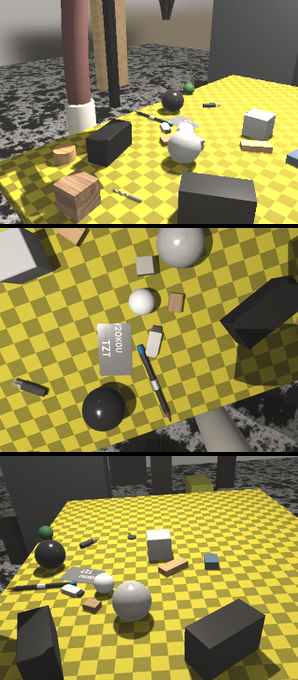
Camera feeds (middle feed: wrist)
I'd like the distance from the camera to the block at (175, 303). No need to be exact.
Estimated at 14 inches.
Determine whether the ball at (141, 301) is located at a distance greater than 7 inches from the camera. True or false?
true
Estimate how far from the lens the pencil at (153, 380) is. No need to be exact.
Close to 15 inches.
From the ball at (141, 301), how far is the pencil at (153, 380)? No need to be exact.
Around 5 inches, point to point.
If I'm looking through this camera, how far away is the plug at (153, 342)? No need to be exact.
Around 15 inches.
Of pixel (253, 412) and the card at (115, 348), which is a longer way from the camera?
Pixel (253, 412) is the farther one.
